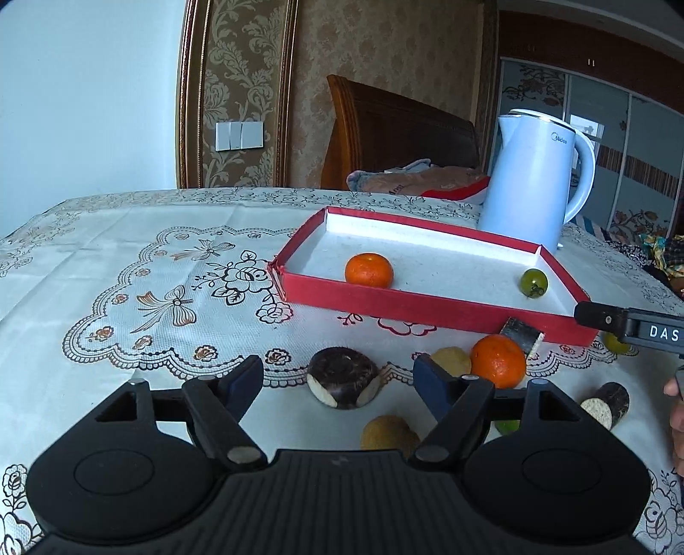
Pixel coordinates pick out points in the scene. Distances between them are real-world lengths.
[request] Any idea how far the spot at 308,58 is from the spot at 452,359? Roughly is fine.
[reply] 1224 mm
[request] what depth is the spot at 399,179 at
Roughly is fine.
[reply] 1204 mm
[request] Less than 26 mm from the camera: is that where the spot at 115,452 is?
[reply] no
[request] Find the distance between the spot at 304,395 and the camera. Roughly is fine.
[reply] 190 mm
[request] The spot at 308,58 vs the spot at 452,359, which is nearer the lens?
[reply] the spot at 452,359
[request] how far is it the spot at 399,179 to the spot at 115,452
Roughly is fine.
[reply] 1271 mm
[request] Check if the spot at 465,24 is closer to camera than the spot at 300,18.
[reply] no
